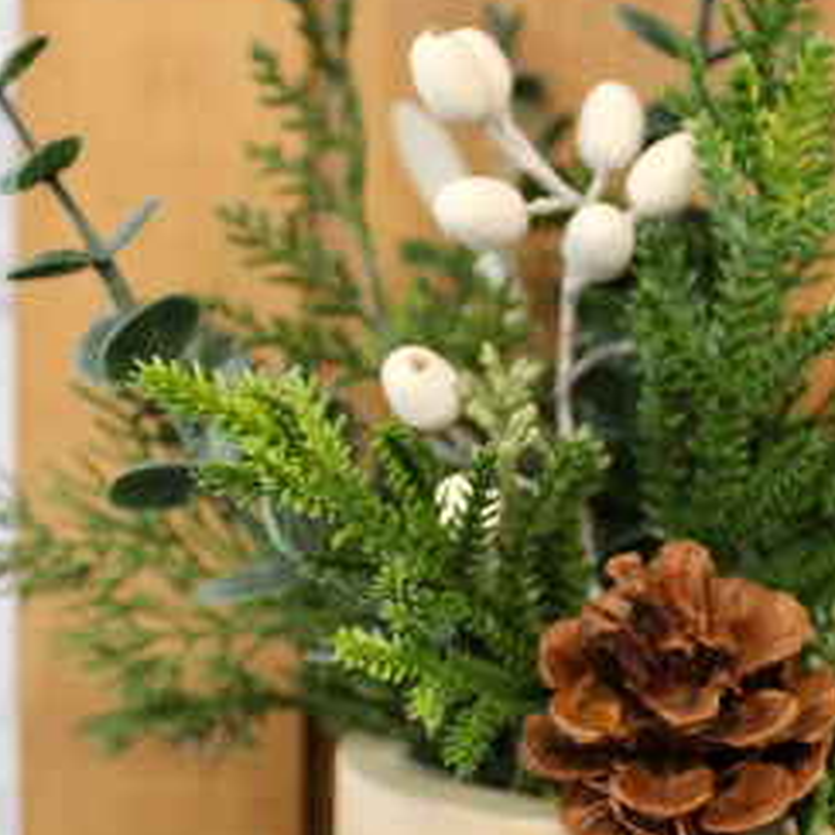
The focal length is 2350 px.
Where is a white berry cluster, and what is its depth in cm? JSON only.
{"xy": [508, 210], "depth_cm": 47.9}
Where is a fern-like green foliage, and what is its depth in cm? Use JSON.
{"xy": [412, 542], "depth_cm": 45.0}
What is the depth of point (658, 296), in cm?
47.5
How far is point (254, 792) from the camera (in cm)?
64.3
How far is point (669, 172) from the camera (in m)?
0.48
